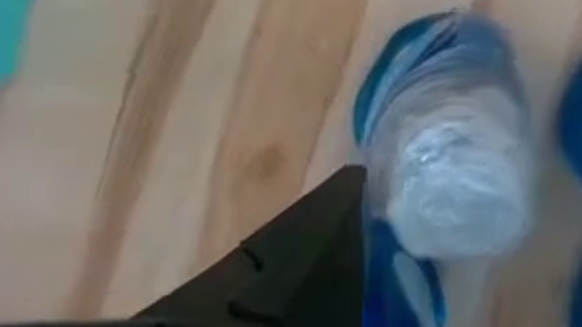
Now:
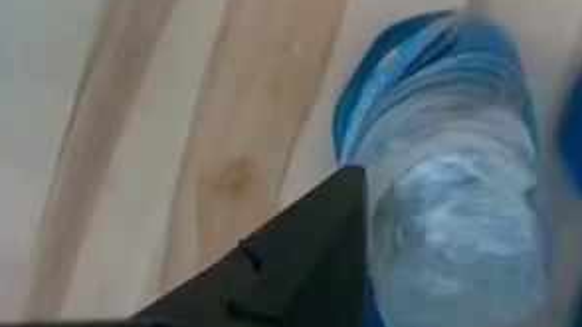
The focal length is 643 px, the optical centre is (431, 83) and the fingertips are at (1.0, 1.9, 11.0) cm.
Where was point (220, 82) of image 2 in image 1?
[253, 76]
